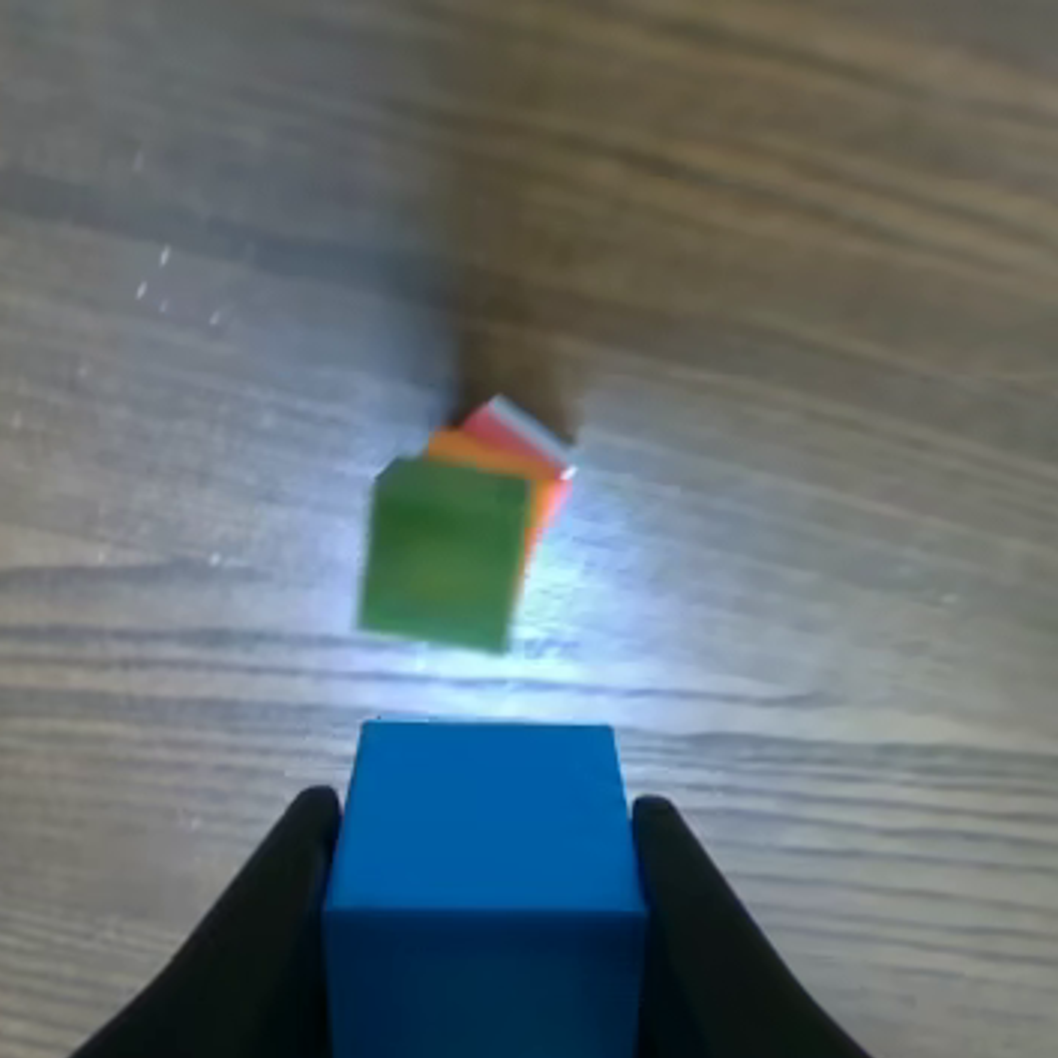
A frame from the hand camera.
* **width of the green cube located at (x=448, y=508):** 1 inch.
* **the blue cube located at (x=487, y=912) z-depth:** 3 inches.
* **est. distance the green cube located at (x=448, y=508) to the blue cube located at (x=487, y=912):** 4 inches.
